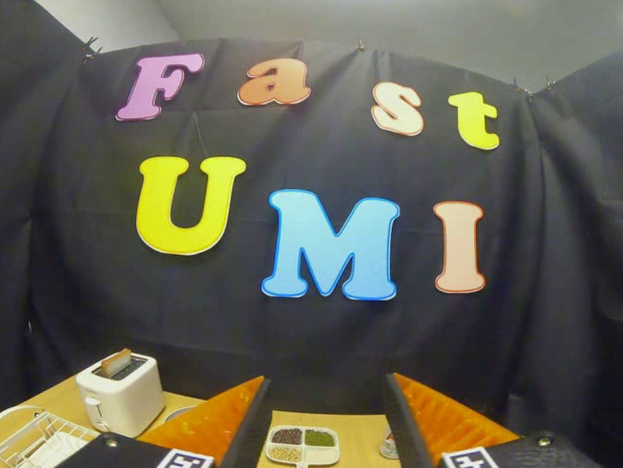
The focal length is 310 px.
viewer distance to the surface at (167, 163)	0.805 meters
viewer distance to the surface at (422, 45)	0.950 meters
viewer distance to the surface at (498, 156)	0.885 meters
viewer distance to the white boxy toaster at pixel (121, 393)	0.436 meters
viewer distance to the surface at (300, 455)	0.478 meters
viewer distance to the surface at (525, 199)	0.844 meters
